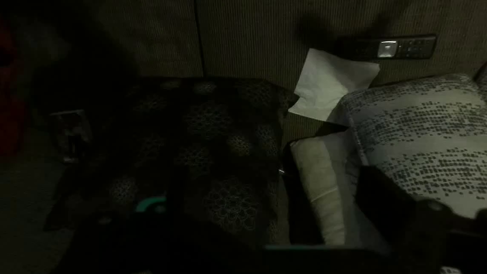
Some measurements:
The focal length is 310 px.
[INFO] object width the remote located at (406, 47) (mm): 46
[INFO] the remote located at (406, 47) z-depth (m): 0.659
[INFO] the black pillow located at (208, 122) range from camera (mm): 626
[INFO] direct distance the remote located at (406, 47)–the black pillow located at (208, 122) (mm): 448
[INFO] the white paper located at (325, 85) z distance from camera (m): 0.731
